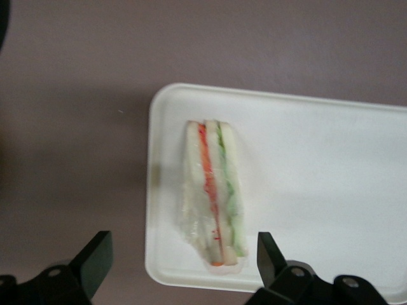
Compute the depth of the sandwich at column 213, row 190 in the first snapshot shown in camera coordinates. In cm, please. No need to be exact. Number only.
24
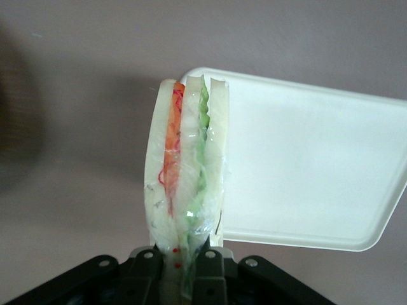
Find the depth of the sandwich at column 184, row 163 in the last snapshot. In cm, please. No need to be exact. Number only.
14
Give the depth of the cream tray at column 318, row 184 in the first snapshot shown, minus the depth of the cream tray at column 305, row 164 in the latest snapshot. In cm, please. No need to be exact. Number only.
-8
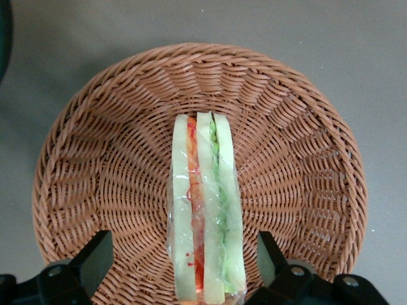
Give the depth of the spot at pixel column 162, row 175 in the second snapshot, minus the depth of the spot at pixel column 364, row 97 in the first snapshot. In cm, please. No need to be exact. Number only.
-13
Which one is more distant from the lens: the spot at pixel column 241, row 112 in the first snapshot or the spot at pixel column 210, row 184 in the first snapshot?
spot at pixel column 241, row 112 in the first snapshot
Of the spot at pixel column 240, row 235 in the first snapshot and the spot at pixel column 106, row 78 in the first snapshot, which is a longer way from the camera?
spot at pixel column 106, row 78 in the first snapshot
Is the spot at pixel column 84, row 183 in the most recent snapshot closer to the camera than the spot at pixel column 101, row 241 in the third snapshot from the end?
nope
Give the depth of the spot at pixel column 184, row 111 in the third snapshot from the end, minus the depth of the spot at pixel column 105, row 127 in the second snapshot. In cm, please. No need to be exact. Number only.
-7
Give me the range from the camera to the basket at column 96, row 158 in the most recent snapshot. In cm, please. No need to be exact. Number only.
25
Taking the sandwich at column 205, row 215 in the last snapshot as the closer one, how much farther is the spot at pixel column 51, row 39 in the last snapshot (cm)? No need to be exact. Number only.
6
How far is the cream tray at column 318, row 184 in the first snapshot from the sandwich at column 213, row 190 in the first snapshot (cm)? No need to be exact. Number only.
15
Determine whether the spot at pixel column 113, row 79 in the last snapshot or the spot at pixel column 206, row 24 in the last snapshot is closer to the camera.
spot at pixel column 113, row 79 in the last snapshot
